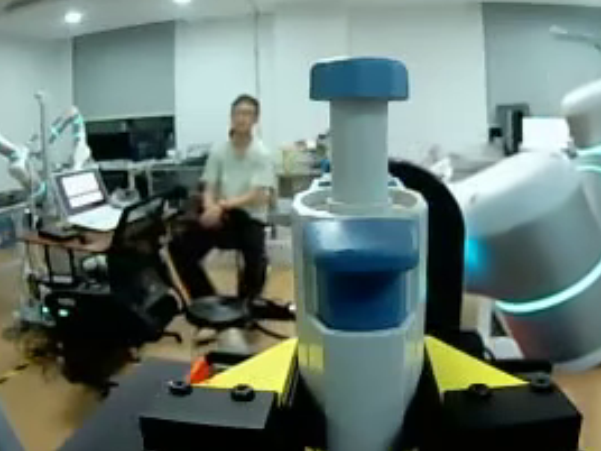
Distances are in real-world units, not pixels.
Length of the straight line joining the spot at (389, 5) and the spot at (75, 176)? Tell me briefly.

Somewhere around 13.4 ft.

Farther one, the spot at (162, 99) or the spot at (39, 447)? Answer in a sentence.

I'd go with the spot at (162, 99).

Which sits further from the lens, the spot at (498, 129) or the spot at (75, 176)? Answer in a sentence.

The spot at (498, 129) is the more distant one.

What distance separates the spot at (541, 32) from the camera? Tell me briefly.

Roughly 15.4 ft.

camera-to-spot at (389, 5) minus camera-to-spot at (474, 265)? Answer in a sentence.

The spot at (389, 5) sits 15.0 ft further back.

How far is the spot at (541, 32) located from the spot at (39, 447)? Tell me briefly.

Around 19.2 ft, point to point.

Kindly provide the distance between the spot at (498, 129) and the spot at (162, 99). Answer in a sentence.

It's about 13.4 ft.

